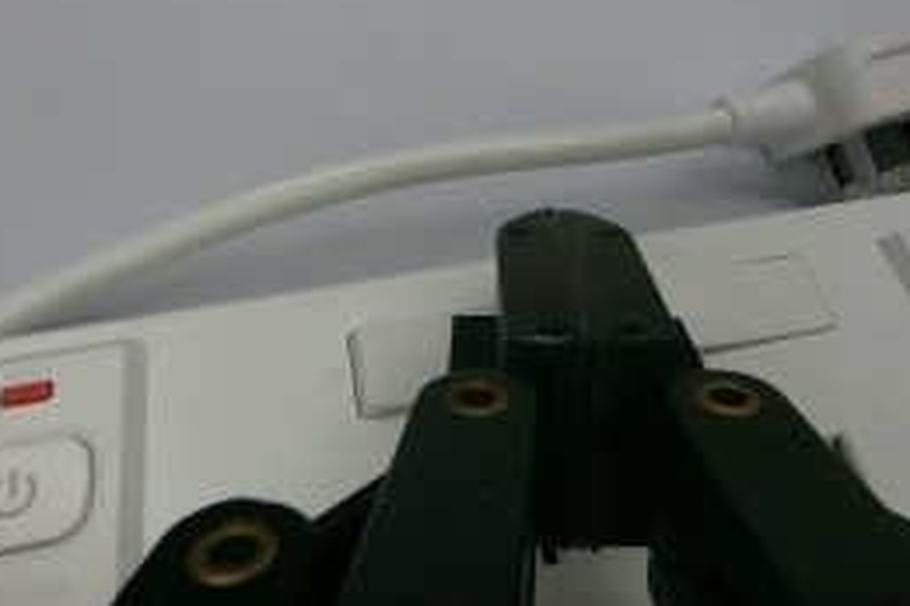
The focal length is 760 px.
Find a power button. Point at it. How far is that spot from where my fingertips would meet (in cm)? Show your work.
Where the fingertips would meet: at (552, 271), depth ≈ 11.2 cm
Power button: at (12, 502), depth ≈ 9.3 cm
Forward = object depth - fingertip depth = 9.3 - 11.2 = -1.9 cm
Right of the fingertips ≈ -6.8 cm
Down from the fingertips ≈ 2.8 cm
Straight-line distance = √(forward² + right² + down²) = √((-1.9)² + (-6.8)² + 2.8²) = 7.6 cm
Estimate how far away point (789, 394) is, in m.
0.110
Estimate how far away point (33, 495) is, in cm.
9.4
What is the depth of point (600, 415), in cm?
7.6
